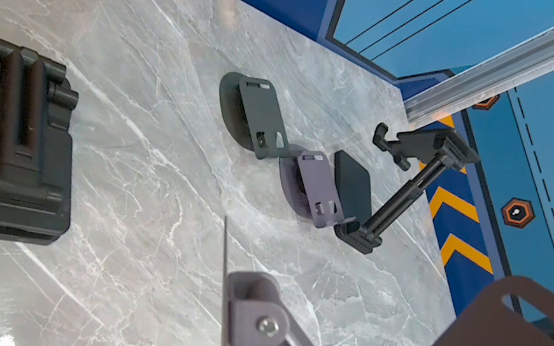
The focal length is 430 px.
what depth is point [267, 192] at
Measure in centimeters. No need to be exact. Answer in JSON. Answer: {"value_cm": 43}
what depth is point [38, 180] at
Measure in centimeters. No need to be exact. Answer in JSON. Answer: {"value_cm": 23}
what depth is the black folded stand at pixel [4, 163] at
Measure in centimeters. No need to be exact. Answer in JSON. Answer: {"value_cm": 22}
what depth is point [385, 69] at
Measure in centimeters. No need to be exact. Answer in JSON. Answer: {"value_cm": 73}
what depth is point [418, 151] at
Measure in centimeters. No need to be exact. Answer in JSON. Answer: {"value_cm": 51}
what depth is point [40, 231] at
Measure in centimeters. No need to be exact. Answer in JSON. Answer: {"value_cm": 23}
